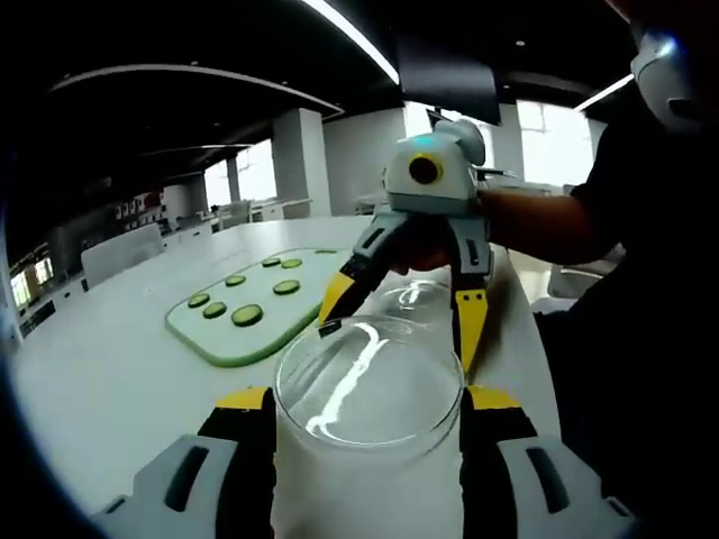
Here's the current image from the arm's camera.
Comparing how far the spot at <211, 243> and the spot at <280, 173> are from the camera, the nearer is the spot at <211, 243>.
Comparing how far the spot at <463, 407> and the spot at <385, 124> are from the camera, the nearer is the spot at <463, 407>.
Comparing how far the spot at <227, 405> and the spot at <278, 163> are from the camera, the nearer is the spot at <227, 405>.
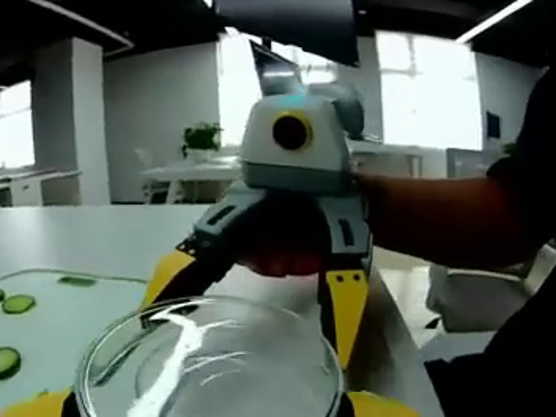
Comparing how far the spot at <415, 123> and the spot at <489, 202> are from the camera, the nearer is the spot at <489, 202>.
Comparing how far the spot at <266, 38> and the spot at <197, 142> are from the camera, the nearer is the spot at <266, 38>.
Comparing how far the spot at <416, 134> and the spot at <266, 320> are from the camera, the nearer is the spot at <266, 320>.
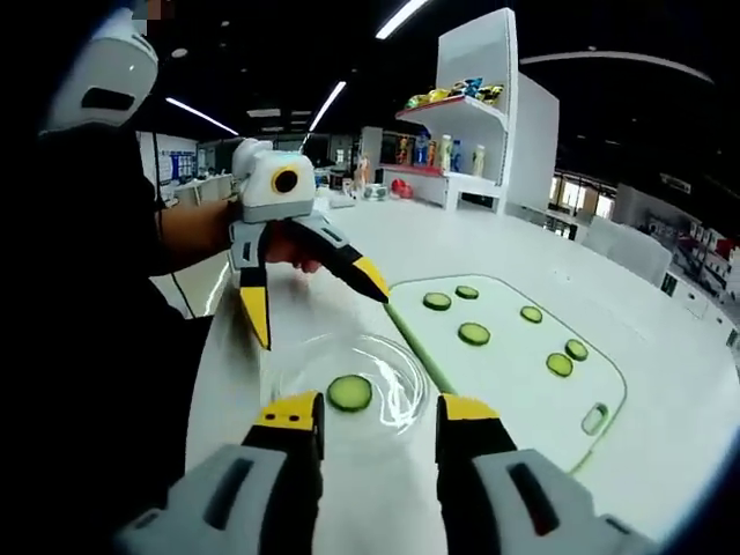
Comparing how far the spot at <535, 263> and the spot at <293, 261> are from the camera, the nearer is the spot at <293, 261>.
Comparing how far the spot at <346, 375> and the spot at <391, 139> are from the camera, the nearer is the spot at <346, 375>.
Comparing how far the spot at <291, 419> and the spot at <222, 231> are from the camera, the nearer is the spot at <291, 419>.
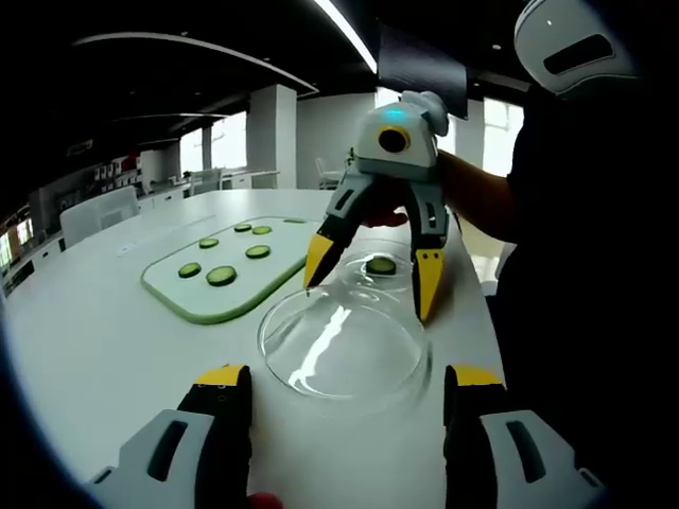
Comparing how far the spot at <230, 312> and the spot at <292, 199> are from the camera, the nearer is the spot at <230, 312>.
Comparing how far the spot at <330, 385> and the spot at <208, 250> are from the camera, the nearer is the spot at <330, 385>.
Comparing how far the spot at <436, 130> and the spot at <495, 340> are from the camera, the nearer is the spot at <495, 340>.
